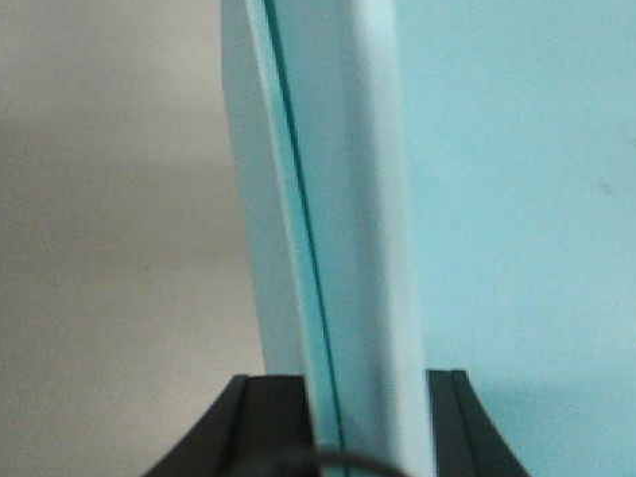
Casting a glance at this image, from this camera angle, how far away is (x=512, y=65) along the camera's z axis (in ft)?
0.512

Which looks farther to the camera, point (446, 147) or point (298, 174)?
point (446, 147)

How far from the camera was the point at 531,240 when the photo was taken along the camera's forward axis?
159 mm

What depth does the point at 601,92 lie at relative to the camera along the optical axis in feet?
0.534

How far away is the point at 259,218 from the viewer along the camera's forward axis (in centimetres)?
15.8

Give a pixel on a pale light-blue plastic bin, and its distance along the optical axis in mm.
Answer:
(569,198), 160 mm

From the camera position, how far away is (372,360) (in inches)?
3.07

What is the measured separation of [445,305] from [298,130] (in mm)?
67

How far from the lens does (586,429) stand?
0.527ft

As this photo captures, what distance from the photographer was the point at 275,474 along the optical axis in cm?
8.2

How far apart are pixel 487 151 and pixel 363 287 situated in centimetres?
8.8

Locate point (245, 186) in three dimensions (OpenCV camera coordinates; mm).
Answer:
(-20, -14, 185)

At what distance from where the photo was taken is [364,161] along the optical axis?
7.5 cm

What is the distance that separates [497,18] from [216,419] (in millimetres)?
114

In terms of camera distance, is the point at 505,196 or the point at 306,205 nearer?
the point at 306,205

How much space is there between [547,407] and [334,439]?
8.9 centimetres

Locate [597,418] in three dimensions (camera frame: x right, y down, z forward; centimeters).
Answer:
(6.8, 4.3, 16.1)

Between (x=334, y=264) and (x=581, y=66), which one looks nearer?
(x=334, y=264)
